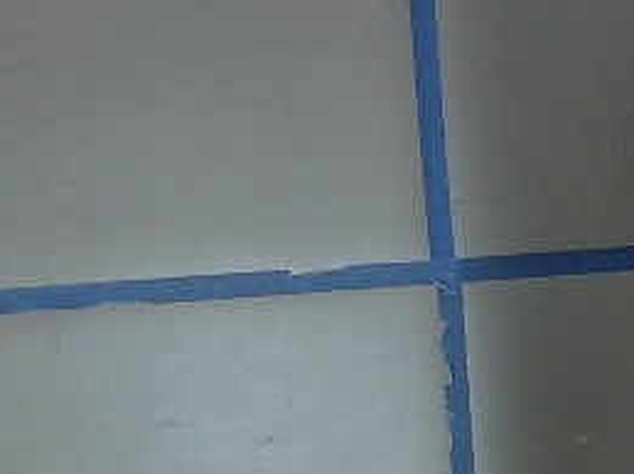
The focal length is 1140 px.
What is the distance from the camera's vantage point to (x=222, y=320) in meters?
0.474

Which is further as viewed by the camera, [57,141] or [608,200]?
[57,141]

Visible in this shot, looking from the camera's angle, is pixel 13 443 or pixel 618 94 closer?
pixel 618 94

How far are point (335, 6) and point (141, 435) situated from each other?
0.192 metres

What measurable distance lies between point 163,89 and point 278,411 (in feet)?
0.449

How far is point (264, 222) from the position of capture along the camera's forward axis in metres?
0.469

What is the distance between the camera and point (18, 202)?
18.97 inches

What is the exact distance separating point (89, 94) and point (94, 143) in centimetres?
1.9

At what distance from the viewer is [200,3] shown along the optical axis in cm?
46.5

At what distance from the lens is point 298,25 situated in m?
0.461

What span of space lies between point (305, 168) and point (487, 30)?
90mm

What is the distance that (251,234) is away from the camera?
470 mm

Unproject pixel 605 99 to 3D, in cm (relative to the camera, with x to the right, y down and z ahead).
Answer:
(11.4, -5.5, 44.6)

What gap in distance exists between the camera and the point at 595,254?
1.480 feet

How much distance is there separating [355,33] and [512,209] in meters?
0.093

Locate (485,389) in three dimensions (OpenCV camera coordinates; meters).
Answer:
(0.068, 0.062, 0.462)

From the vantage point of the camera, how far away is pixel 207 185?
1.544ft

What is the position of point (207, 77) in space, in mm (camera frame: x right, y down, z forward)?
(-42, -62, 467)

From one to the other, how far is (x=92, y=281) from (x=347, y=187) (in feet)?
0.362

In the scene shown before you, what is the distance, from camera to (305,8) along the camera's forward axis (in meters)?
0.460
